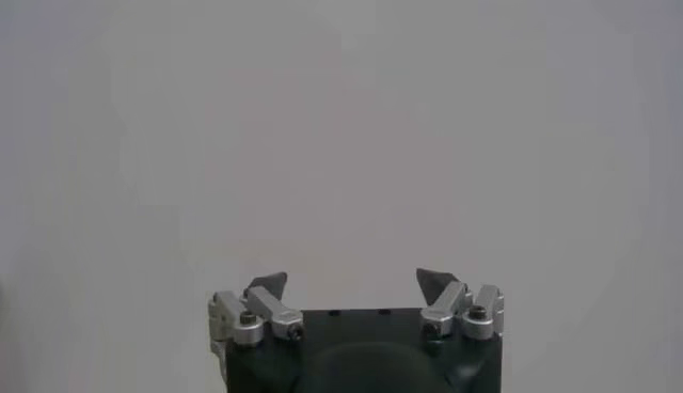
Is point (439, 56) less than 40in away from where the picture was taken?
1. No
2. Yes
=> 2
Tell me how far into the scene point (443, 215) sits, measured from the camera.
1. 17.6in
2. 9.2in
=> 1
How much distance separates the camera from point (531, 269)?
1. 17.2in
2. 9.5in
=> 1
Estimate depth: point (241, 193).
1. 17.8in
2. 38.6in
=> 1
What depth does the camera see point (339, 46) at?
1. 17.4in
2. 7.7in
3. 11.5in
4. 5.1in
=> 1
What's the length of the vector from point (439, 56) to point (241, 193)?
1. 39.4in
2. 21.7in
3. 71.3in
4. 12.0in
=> 4
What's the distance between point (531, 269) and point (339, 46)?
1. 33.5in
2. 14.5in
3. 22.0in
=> 2
